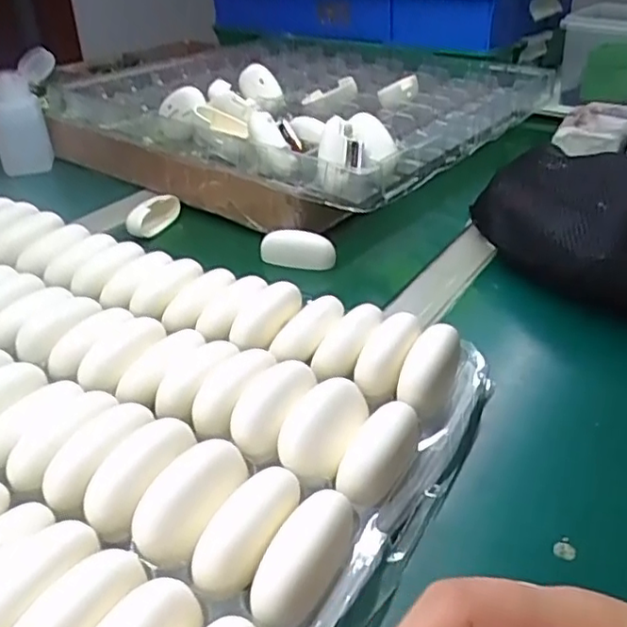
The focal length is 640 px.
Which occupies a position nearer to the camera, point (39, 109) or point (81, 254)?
point (81, 254)

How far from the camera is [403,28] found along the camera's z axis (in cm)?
91.5

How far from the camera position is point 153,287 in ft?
1.509

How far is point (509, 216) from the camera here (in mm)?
531

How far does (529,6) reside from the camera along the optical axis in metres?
0.910

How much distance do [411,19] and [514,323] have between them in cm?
55.4

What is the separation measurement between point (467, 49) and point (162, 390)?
72.1 cm

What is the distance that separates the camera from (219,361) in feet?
1.290

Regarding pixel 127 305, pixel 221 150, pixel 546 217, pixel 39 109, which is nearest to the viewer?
pixel 127 305

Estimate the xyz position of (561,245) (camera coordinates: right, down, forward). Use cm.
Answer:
(19.3, -5.3, 49.1)

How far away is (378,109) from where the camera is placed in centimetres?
71.8

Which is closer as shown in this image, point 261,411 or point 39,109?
point 261,411

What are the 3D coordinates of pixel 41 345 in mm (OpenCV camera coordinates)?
(-178, 21, 423)

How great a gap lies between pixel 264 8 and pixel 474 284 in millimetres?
701

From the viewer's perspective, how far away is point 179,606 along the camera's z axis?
0.256 m

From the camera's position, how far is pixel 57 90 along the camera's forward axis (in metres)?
0.731

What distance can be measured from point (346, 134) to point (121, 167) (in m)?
0.282

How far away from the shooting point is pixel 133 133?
702 mm

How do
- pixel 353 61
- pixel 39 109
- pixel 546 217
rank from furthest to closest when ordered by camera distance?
pixel 353 61
pixel 39 109
pixel 546 217

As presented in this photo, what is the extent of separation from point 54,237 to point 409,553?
0.388 meters

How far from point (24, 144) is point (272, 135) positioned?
1.054 ft

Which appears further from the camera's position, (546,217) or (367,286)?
(367,286)

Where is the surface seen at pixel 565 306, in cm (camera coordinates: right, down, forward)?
(20.0, -0.5, 49.9)
